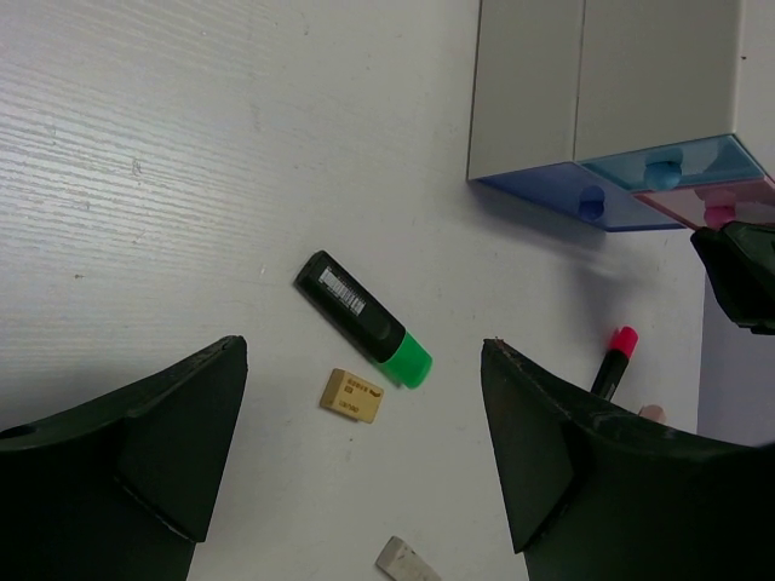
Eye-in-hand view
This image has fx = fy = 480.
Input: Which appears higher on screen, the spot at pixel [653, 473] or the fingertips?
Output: the fingertips
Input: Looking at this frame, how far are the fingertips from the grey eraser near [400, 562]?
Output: ~215 mm
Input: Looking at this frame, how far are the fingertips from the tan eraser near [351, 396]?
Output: ~126 mm
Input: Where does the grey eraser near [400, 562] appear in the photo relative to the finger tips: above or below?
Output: below
